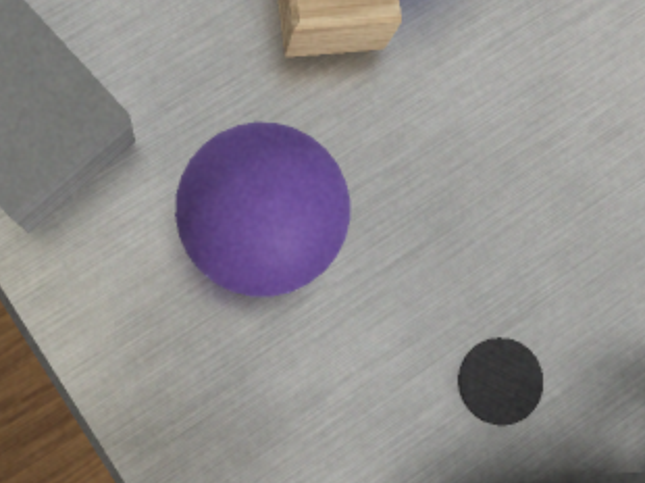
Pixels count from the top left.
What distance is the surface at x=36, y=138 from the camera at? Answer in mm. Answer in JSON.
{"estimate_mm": 236}
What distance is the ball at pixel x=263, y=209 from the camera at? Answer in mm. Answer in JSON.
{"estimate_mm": 230}
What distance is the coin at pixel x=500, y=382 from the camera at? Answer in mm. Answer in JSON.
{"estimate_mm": 270}
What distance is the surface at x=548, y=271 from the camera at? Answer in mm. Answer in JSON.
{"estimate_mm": 277}
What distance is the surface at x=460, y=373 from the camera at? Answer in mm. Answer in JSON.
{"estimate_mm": 269}
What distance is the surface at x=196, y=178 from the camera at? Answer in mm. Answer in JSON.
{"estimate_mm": 237}
